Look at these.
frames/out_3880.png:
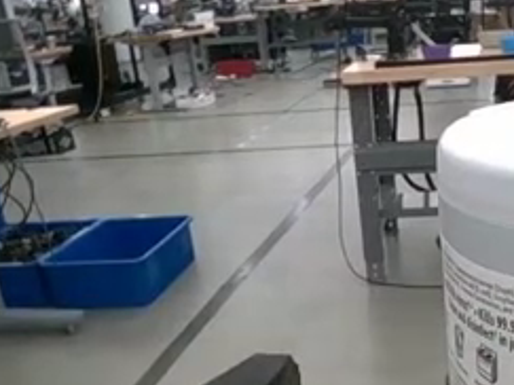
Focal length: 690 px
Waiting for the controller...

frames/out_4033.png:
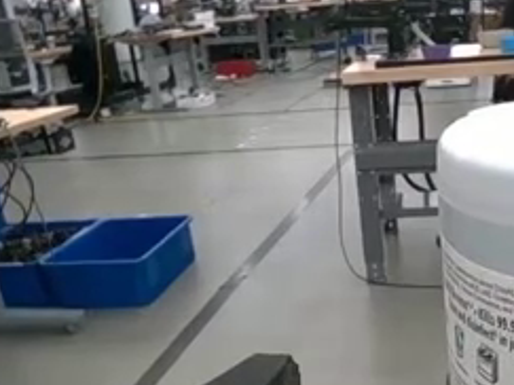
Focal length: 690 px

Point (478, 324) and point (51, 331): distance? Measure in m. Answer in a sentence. Measured point to point, point (478, 324) and point (51, 331) are 2.59 meters apart.
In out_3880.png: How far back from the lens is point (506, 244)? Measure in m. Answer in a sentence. Looking through the camera, point (506, 244) is about 0.17 meters away.
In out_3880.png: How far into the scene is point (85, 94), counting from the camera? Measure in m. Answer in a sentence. The estimated depth of point (85, 94) from the camera is 5.55 meters.
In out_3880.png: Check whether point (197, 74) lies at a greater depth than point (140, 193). yes
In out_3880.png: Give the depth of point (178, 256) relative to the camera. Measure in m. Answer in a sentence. Relative to the camera, point (178, 256) sits at a depth of 2.95 meters.
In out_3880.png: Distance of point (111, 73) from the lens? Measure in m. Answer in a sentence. The range from the camera to point (111, 73) is 5.64 meters.
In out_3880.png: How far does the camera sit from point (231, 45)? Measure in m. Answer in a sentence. The camera is separated from point (231, 45) by 6.00 meters.
